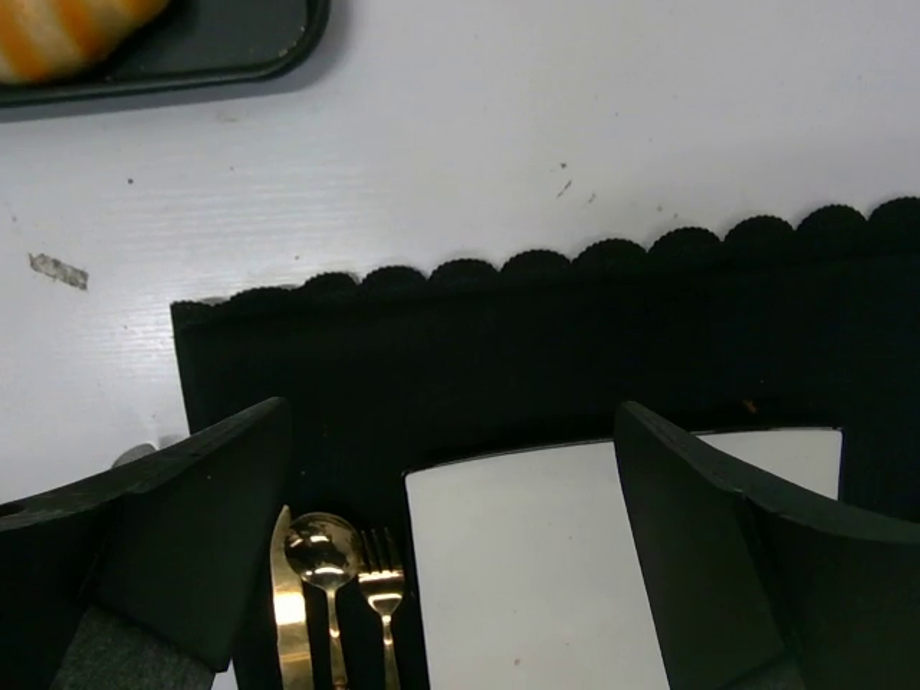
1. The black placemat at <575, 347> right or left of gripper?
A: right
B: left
A
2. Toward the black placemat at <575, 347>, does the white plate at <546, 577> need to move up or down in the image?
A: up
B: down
A
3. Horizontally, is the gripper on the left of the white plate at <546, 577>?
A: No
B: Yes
B
